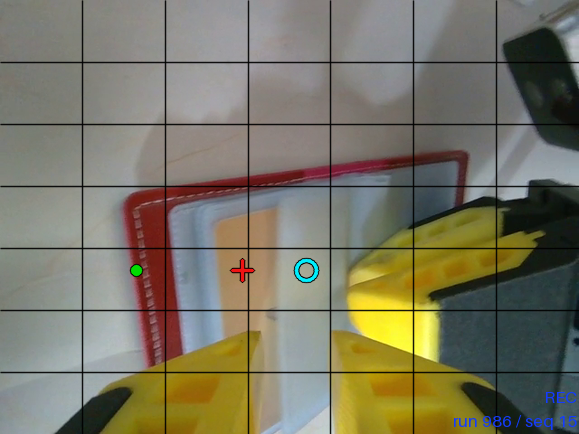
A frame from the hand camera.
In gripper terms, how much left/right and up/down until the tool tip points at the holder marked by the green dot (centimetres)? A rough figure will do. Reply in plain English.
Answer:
Shift it 4 centimeters left and 2 centimeters up.
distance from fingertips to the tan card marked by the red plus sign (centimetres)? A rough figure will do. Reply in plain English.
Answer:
Something like 3 centimeters.
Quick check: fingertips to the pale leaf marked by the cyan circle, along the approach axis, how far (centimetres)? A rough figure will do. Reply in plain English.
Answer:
Still 4 centimeters.
